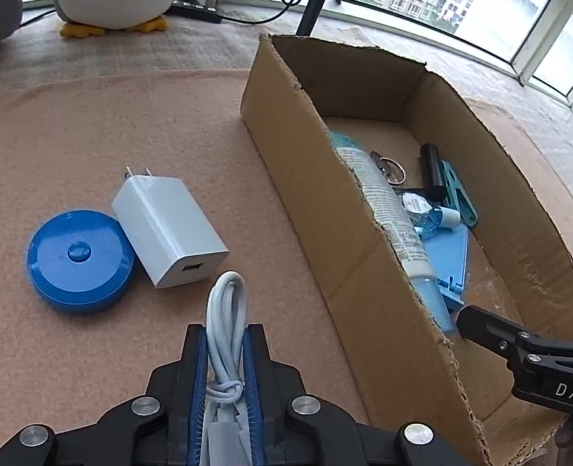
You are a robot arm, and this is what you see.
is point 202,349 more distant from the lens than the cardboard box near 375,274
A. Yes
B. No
B. No
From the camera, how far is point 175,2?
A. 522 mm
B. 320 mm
B. 320 mm
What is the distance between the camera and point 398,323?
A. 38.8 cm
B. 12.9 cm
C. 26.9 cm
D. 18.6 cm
B. 12.9 cm
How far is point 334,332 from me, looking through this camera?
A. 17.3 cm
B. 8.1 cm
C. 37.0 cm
A. 17.3 cm
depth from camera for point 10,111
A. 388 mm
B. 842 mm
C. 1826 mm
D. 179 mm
D. 179 mm
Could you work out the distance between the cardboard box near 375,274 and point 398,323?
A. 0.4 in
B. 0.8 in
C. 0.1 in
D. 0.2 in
B. 0.8 in
